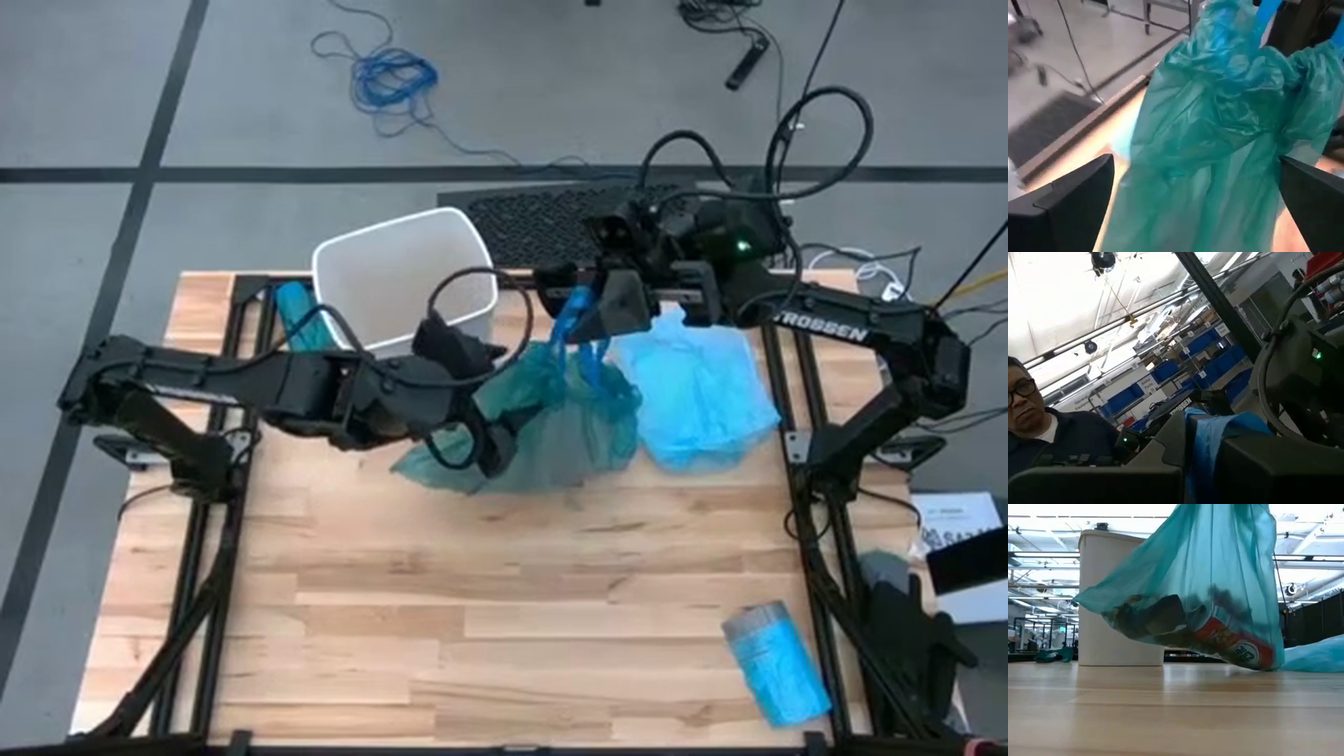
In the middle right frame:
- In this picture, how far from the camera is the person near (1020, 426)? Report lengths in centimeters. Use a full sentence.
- From the lens, the person near (1020, 426) is about 59.7cm away.
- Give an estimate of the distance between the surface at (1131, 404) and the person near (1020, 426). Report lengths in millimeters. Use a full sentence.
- The straight-line distance between the surface at (1131, 404) and the person near (1020, 426) is 2678mm.
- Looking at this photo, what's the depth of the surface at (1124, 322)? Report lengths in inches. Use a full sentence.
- Relative to the camera, the surface at (1124, 322) sits at a depth of 134.3in.
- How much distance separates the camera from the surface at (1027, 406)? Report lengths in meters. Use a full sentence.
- Seen from the camera, the surface at (1027, 406) lies at a depth of 0.599m.
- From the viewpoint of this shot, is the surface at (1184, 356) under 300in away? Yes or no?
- Yes.
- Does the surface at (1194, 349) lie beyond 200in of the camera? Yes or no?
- No.
